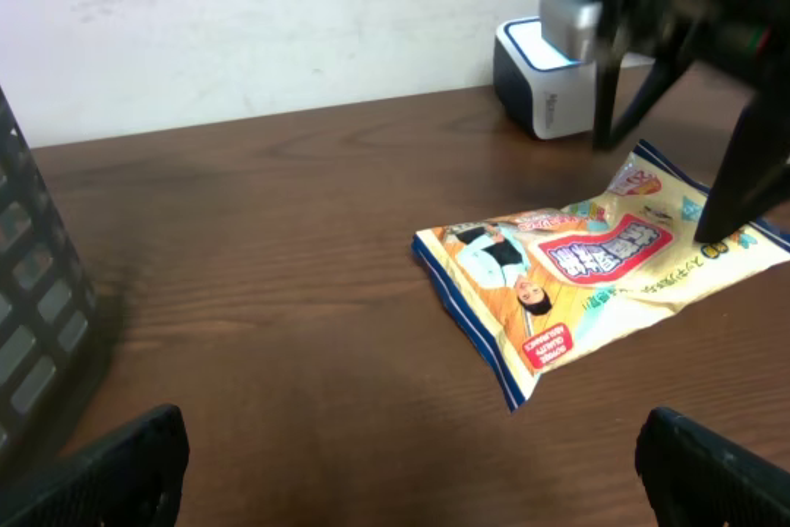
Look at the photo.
Horizontally, the yellow snack bag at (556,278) is offset from the gripper to the right.
Projected onto the approach axis, the distance from the fingertips to the yellow snack bag comes to nineteen centimetres.
